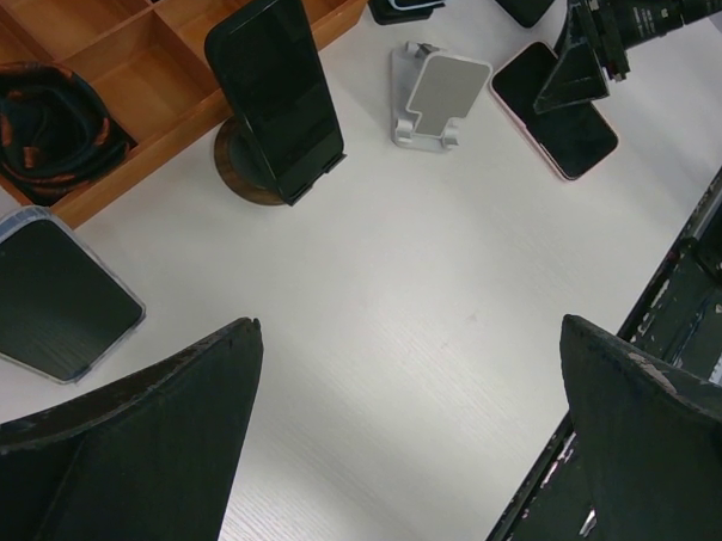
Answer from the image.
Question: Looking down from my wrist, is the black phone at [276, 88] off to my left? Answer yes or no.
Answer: yes

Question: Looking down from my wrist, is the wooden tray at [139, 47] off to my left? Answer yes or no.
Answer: yes

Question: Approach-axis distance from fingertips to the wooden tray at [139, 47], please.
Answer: around 0.340 m

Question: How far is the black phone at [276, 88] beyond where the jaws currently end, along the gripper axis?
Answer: around 0.237 m

